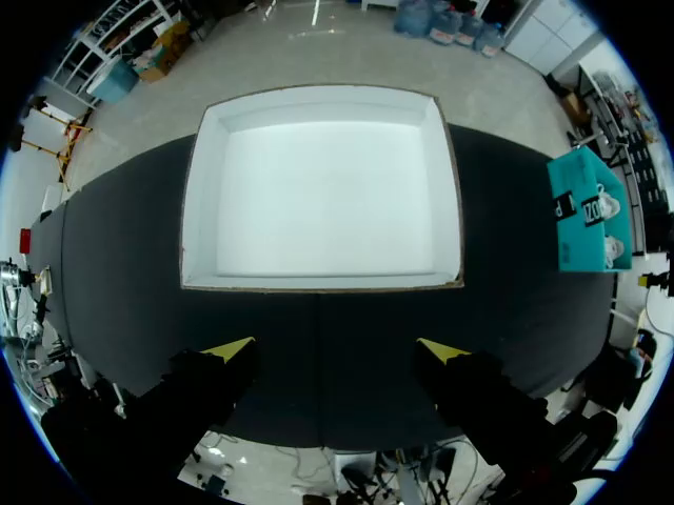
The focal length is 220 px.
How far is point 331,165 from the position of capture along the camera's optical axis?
0.35 m

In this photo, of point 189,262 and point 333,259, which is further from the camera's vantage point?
point 333,259

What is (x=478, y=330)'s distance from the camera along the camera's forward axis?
1.143 feet

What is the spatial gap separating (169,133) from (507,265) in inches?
34.48

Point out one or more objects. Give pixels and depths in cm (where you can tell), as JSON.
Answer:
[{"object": "teal shoebox", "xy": [585, 210]}, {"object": "white box", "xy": [321, 189], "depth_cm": 35.1}]

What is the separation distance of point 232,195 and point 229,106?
0.522ft

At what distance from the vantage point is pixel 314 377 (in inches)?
13.82

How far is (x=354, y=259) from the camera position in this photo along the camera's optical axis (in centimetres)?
35.0

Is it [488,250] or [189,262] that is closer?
[189,262]

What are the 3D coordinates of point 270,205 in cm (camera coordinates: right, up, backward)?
(-11.2, 8.7, -35.2)

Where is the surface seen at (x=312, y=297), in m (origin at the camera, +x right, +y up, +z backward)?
(-0.041, -0.063, -0.351)

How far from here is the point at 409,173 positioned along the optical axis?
0.35 m

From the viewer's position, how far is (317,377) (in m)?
0.35

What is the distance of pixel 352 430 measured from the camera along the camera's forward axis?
35.0 cm

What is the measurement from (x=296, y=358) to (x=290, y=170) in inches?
12.63

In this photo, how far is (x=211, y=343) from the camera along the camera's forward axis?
353 millimetres

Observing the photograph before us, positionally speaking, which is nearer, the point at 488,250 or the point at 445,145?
the point at 445,145

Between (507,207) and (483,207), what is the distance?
2.67 inches
